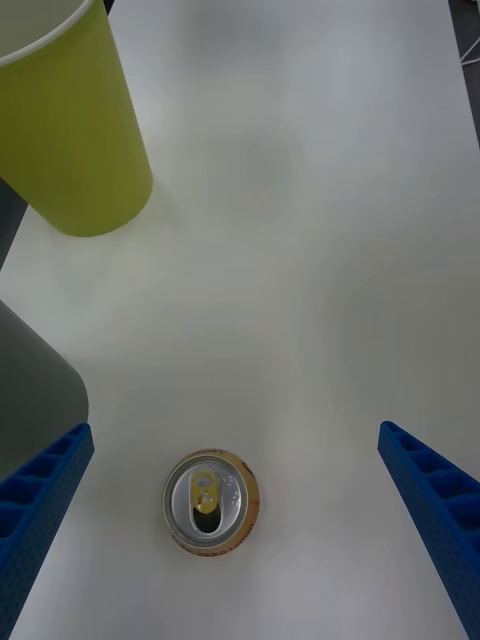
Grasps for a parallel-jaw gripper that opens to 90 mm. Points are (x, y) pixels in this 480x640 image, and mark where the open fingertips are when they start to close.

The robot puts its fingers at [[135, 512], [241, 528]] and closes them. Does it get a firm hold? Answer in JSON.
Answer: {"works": false, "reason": "finger_hits_object"}

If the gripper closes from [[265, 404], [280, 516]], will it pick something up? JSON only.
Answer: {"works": false, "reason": "misses"}

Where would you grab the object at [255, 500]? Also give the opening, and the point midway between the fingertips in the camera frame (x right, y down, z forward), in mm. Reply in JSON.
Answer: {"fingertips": [[207, 575], [222, 441]], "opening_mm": 84, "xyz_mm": [-16, 125, 269]}

